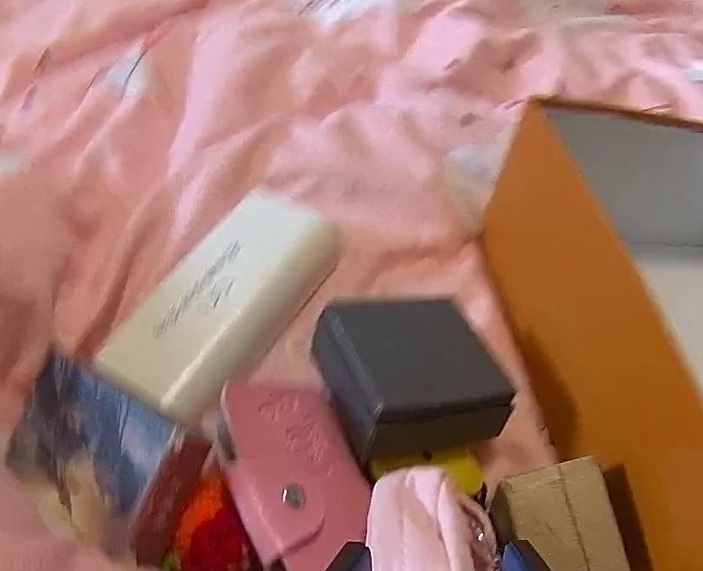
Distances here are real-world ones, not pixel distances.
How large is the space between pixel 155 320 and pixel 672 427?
23.5 centimetres

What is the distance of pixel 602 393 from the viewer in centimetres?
27.5

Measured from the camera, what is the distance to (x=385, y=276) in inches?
14.54

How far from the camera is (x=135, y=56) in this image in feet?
1.608

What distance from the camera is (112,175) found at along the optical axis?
38.7 cm

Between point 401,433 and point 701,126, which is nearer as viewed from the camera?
point 401,433

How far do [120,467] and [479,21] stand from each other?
56.4 cm

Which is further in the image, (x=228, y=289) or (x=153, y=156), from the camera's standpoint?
(x=153, y=156)

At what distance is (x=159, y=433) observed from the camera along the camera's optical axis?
216 mm

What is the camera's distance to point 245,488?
0.731 ft

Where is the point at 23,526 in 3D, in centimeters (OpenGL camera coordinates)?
(-11.1, -7.3, -18.1)

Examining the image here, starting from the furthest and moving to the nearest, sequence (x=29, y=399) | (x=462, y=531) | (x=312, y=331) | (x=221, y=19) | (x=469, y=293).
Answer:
1. (x=221, y=19)
2. (x=469, y=293)
3. (x=312, y=331)
4. (x=29, y=399)
5. (x=462, y=531)

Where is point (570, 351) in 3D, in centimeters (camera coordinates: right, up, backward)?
(10.8, -3.1, -30.3)

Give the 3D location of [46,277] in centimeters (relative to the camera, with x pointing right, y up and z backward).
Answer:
(-14.9, 0.9, -28.9)

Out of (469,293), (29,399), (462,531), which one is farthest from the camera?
(469,293)

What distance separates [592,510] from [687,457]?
4.5 cm

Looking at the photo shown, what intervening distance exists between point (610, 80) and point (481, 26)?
0.149 metres

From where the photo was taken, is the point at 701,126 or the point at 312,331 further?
the point at 701,126

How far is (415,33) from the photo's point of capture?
0.611 meters

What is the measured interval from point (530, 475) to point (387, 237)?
18.0cm

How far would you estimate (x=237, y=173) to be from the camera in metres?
0.380

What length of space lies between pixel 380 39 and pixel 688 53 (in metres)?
0.505

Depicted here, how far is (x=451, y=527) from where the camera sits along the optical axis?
0.206 meters
